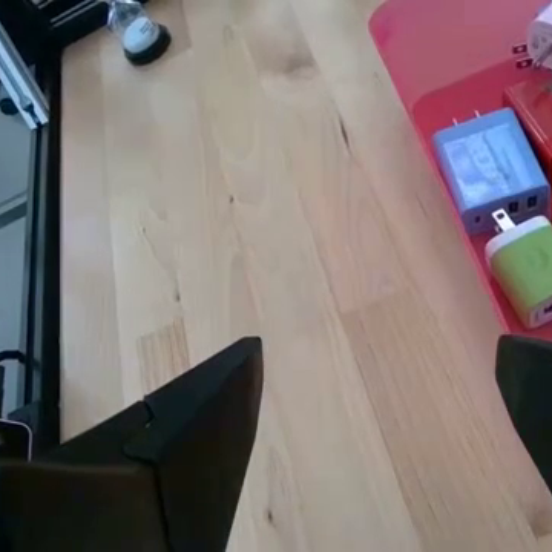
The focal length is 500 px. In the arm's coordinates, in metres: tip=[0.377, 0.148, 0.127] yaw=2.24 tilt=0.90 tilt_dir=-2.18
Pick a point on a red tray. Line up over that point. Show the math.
Red tray: at (445, 39)
Going straight down, the gripper lands at: (468, 453)
Gap right in the picture ≈ 0.018 m (measured parallel to the ground, though from here the point appears left of the landing spot)
Gap up in the picture ≈ 0.234 m
Picture right, in the arm's axes = (cos(yaw), sin(yaw)) = (cos(2.24), sin(2.24)) = (-0.620, 0.784)
Picture up, in the arm's axes = (-sin(yaw), cos(yaw)) = (-0.784, -0.620)
Move = gap right × picture right + gap up × picture up = 0.018 × (-0.620, 0.784) + 0.234 × (-0.784, -0.620) = (-0.195, -0.131) m
New position = tip + move = (0.377, 0.148) + (-0.195, -0.131) = (0.182, 0.017) m
Distance to move = √((-0.195)² + (-0.131)²) = 0.235 m
Lined up already (within 0.02 m)? 0.235 ≥ 0.02, so no
